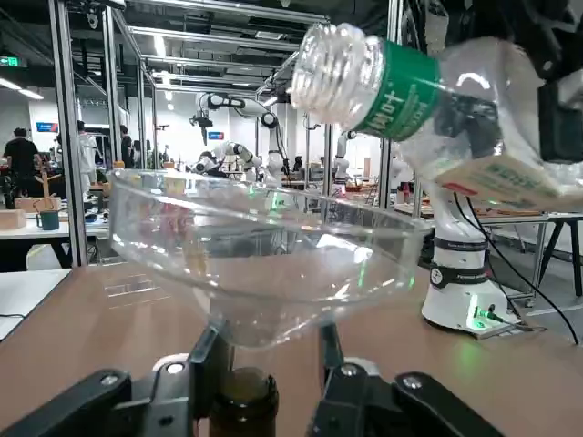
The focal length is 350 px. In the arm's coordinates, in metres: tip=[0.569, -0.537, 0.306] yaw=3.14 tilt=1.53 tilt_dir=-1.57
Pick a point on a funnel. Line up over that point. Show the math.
Funnel: pixel (274, 261)
Going straight down, the gripper lands at: (274, 377)
Offset right in the picture ~ 0.003 m
Offset up in the picture ~ -0.042 m (as if seen from straight overhead; perspective puts the point's pixel above the landing spot)
Picture right, in the arm's axes = (cos(yaw), sin(yaw)) = (cos(3.14), sin(3.14)) = (-1.000, 0.002)
Picture up, in the arm's axes = (-sin(yaw), cos(yaw)) = (-0.002, -1.000)
Move = offset right * picture right + offset up * picture up = 0.003 * (-1.000, 0.002) + (-0.042) * (-0.002, -1.000) = (-0.003, 0.042) m
Goal = tip + move = (0.569, -0.537) + (-0.003, 0.042) = (0.566, -0.495) m
Distance to move = sqrt((-0.003)**2 + 0.042**2) = 0.042 m
Lined up before the move (within 0.02 m)? 0.042 >= 0.02, so no
